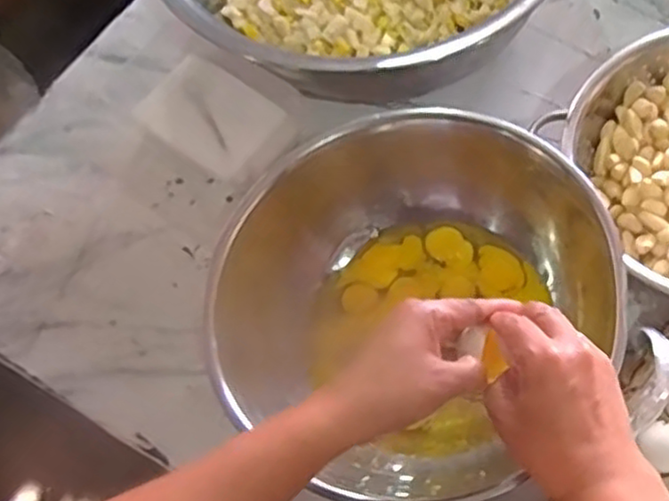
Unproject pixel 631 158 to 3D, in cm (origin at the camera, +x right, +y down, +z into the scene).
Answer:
(26.8, -8.5, 60.2)

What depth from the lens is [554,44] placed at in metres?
0.746

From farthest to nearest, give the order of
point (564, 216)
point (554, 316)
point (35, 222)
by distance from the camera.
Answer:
point (35, 222), point (564, 216), point (554, 316)

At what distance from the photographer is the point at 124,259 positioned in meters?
0.752

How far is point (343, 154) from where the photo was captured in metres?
0.601

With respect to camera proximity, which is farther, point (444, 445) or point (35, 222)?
point (35, 222)

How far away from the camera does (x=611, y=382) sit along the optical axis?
37.6cm

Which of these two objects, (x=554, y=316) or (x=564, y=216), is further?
(x=564, y=216)

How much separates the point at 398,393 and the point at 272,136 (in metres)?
0.405

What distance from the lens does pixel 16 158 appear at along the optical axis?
2.758 feet

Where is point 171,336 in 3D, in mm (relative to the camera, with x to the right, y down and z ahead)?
(-141, 85, 708)

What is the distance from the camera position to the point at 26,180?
82.5 centimetres

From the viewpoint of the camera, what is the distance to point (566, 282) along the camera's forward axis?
0.559m

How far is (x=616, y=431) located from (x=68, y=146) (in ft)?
2.163

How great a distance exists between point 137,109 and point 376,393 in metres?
0.519

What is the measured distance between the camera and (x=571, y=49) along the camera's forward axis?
736 millimetres

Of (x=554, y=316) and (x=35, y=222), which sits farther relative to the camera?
(x=35, y=222)

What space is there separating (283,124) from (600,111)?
1.014ft

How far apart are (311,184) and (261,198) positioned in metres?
0.041

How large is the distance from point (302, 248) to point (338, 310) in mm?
70

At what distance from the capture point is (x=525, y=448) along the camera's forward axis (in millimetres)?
374

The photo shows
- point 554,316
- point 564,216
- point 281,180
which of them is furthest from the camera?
point 281,180

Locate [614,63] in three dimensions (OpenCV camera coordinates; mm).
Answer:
(253, -168, 613)
